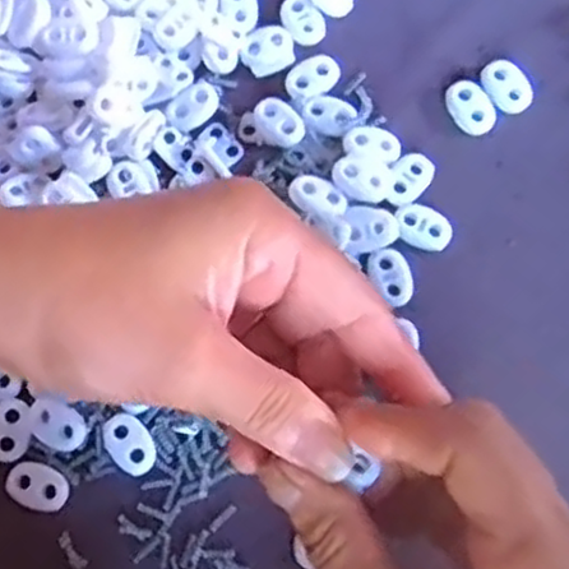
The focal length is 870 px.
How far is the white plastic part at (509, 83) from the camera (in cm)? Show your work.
Edge pixels: (489, 62), (524, 110)
Real span ≈ 2.4 cm
Span in the image = √((524 - 489)² + (110 - 62)²) = 59 px
Depth = focal length × real span / span in the image = 870 × 2.4 / 59 = 35.4 cm
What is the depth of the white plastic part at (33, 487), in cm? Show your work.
Edge pixels: (5, 486), (69, 486)
Real span ≈ 2.3 cm
Span in the image = 69 - 5 = 64 px
Depth = focal length × real span / span in the image = 870 × 2.3 / 64 = 31.3 cm
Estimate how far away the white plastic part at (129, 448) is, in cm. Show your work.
Edge pixels: (111, 417), (147, 472)
Real span ≈ 2.4 cm
Span in the image = √((147 - 111)² + (472 - 417)²) = 66 px
Depth = focal length × real span / span in the image = 870 × 2.4 / 66 = 31.6 cm
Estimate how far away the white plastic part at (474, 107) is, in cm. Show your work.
Edge pixels: (454, 82), (486, 133)
Real span ≈ 2.4 cm
Span in the image = √((486 - 454)² + (133 - 82)²) = 60 px
Depth = focal length × real span / span in the image = 870 × 2.4 / 60 = 34.8 cm
